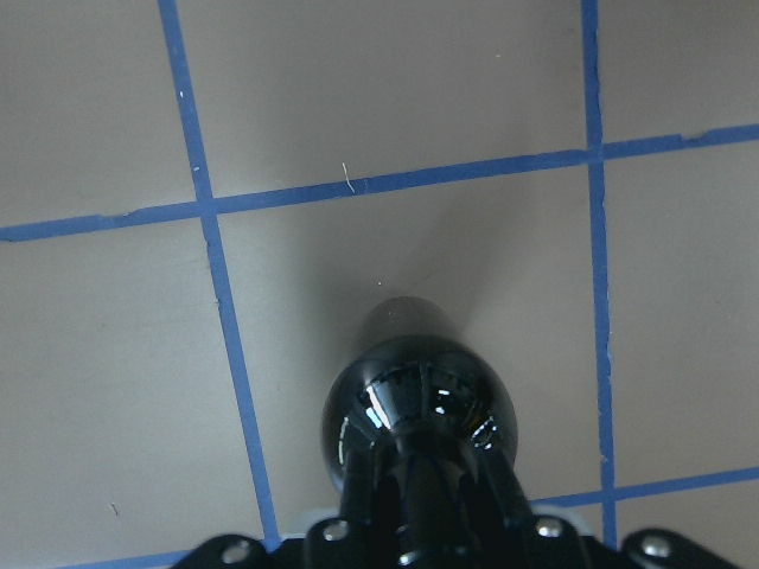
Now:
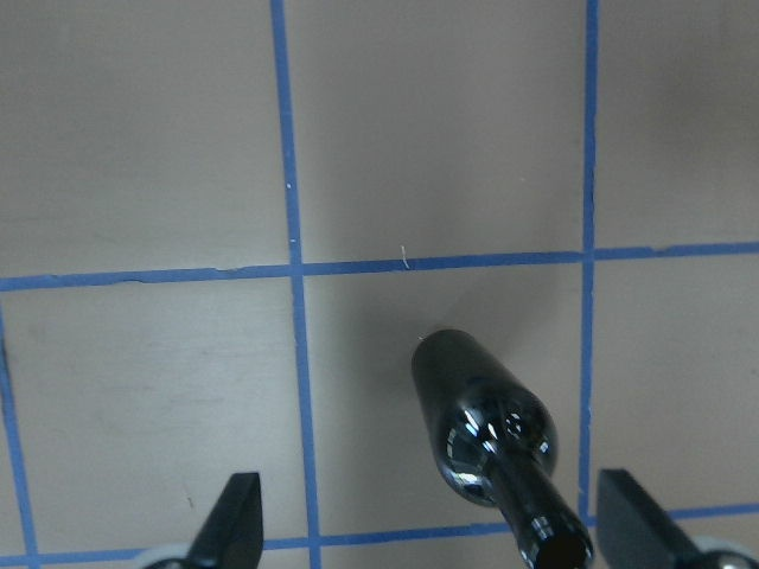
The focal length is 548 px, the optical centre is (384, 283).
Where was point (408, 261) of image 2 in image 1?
[353, 182]
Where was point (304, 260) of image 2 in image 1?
[215, 193]
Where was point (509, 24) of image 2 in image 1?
out of view
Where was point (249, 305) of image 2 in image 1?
[151, 258]
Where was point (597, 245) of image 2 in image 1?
[606, 139]
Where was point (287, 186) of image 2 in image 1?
[180, 95]
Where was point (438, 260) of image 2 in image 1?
[393, 177]
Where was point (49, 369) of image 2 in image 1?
out of view
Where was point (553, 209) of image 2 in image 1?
[543, 93]
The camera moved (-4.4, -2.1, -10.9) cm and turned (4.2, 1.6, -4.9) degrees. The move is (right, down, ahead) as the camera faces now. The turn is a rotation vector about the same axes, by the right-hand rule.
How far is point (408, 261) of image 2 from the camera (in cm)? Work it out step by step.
Same point in image 1: (353, 182)
Lens distortion: small
Corrected for the turn = (353, 182) rotated by (-4.2, -1.6, 4.9) degrees = (345, 220)
Shift in x = 345 - 408 = -63 px
Pixels from centre = 345 - 384 = -39 px
Depth = (focal length * move right - pixels from centre * move ahead) / shift = (548 * (-4.4) - (-39) * (-10.9)) / (-63) = (-2411.2 - 425.1) / (-63) = -2836.3 / (-63) = 45.0 cm
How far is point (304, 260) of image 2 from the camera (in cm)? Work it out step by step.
Same point in image 1: (215, 193)
Lens distortion: small
Corrected for the turn = (215, 193) rotated by (-4.2, -1.6, 4.9) degrees = (207, 219)
Shift in x = 207 - 304 = -97 px
Pixels from centre = 207 - 384 = -177 px
Depth = (focal length * move right - pixels from centre * move ahead) / shift = (548 * (-4.4) - (-177) * (-10.9)) / (-97) = (-2411.2 - 1929.3) / (-97) = -4340.5 / (-97) = 44.7 cm
